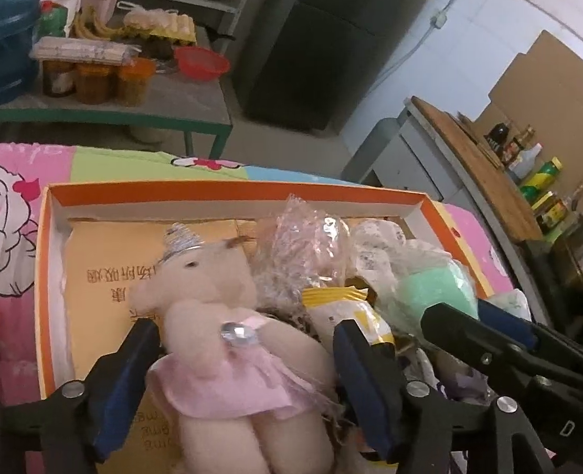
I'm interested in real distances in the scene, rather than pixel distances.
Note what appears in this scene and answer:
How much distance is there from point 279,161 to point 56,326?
1.661 metres

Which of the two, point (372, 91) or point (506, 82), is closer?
point (506, 82)

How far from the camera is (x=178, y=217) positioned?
17.5 centimetres

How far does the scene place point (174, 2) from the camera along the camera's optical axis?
1.317 metres

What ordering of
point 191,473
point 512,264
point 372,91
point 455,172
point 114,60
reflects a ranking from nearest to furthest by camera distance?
point 191,473
point 114,60
point 512,264
point 455,172
point 372,91

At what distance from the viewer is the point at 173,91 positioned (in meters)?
0.768

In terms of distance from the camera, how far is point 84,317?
4.87 inches

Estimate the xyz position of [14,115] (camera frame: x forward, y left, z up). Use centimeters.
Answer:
(51.5, 64.1, 29.5)

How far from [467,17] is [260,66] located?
1.190 meters

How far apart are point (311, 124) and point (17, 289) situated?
2045 mm

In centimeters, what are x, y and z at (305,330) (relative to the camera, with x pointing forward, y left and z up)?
(14.3, -0.7, -4.2)

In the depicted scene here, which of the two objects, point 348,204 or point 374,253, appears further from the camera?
point 348,204

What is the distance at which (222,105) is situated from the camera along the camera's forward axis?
0.825m

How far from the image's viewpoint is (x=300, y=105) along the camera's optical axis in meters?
1.845

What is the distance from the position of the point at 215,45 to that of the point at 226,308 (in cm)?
183.0

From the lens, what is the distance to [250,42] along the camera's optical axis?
174.0 centimetres

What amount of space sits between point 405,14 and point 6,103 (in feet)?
6.472

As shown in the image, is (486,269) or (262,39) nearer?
(486,269)

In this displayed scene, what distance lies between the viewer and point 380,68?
1775 mm

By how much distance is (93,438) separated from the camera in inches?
2.18

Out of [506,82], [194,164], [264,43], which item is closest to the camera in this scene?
[194,164]

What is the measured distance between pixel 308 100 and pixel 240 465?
1.975m

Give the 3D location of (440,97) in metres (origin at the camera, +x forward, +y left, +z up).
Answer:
(1.457, -0.798, 0.717)
